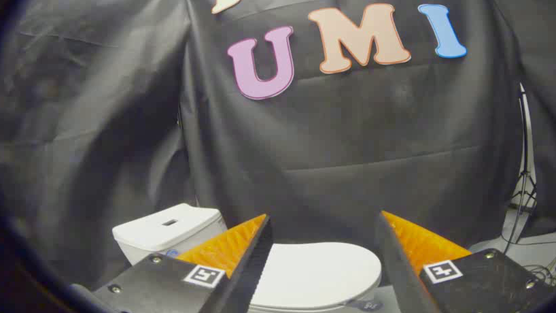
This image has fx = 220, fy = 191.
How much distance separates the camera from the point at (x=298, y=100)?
I'd estimate 82.5 cm.

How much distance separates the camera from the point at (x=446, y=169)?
I'd estimate 66.1 cm.

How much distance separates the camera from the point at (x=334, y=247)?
I'd estimate 60.3 cm.

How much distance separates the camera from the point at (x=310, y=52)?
I'd estimate 76.9 cm.

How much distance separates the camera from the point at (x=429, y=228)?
I'd estimate 70.3 cm.

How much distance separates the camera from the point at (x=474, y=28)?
I'd estimate 51.8 cm.

